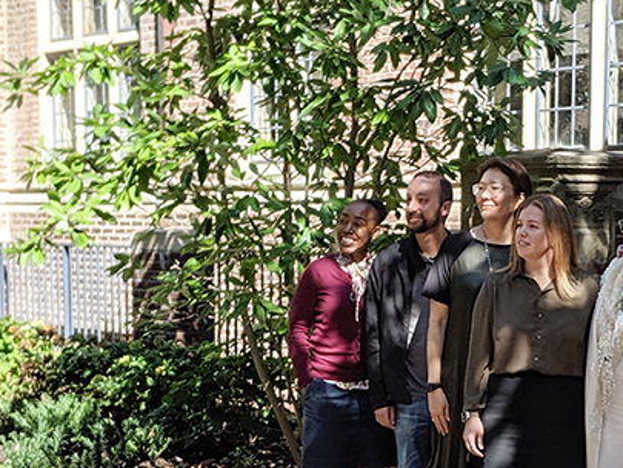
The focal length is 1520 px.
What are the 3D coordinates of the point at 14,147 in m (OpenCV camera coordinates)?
(-3.37, -0.99, 17.57)

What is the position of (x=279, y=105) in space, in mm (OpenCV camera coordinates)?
(-174, -705, 8372)

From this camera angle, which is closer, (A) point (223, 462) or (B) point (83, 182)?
(B) point (83, 182)

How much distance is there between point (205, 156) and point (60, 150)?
2.65 ft

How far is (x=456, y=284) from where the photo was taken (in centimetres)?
625

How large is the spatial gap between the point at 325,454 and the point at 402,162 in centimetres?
315

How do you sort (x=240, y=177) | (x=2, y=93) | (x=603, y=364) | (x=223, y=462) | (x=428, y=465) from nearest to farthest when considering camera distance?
1. (x=603, y=364)
2. (x=428, y=465)
3. (x=240, y=177)
4. (x=223, y=462)
5. (x=2, y=93)

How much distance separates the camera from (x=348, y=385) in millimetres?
6954

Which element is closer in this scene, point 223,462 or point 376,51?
point 376,51

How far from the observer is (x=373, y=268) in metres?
6.80

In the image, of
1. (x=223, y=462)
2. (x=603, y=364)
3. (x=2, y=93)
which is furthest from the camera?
(x=2, y=93)

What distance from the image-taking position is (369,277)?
6.80 metres

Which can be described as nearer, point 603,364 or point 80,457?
point 603,364

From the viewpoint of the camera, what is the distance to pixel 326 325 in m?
6.95

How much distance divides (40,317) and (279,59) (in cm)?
760

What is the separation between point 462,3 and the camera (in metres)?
7.82

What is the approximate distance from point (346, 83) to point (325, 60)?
26 centimetres

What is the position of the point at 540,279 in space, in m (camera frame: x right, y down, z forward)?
(0.90, 0.18, 5.91)

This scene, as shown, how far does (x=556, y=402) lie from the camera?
5909 mm

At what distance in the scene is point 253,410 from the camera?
1025cm

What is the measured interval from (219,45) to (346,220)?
6.23ft

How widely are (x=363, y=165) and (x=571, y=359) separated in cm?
294

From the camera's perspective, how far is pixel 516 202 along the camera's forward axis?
6.34 meters
